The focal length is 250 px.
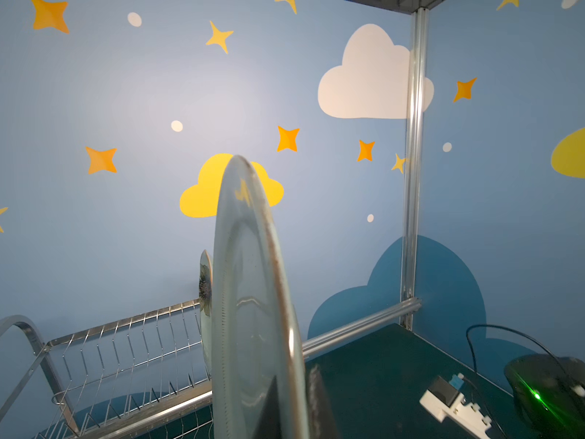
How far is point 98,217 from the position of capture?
1.623ft

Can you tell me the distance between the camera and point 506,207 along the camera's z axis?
24.72 inches

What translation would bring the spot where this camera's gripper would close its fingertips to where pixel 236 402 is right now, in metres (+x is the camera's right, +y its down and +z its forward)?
(-0.035, 0.049, 0.057)

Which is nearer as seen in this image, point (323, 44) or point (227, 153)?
point (227, 153)

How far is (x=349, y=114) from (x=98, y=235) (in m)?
0.675

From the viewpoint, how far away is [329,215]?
2.445 feet

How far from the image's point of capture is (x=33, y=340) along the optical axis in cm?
40.4

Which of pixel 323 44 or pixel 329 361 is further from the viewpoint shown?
pixel 329 361

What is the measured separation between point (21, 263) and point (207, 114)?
1.459 feet

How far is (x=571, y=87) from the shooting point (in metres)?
0.521

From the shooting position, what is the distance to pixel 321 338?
2.410 feet

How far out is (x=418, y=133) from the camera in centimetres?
81.9

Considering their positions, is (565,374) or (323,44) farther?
(323,44)

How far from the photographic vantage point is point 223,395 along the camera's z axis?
0.528ft

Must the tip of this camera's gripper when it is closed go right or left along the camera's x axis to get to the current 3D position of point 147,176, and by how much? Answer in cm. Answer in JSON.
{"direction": "left", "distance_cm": 30.4}

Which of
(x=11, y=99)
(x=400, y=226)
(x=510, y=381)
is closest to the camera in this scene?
(x=510, y=381)

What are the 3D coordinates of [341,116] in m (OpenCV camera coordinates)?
(0.138, -0.266, 0.715)

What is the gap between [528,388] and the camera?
254 millimetres

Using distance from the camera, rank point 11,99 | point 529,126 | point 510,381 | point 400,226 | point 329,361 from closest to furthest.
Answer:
point 510,381 → point 11,99 → point 529,126 → point 329,361 → point 400,226

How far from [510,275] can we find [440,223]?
220 mm

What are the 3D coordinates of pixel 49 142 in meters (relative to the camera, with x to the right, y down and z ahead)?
(-0.436, -0.127, 0.451)

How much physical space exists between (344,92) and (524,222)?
546mm

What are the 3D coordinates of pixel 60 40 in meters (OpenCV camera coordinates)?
(-0.395, -0.284, 0.445)

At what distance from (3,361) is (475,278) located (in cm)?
113.1

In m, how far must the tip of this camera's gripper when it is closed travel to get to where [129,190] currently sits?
0.552

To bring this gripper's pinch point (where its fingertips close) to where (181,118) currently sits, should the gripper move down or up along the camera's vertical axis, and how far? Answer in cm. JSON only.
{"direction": "up", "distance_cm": 25.5}

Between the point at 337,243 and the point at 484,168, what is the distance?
43.1cm
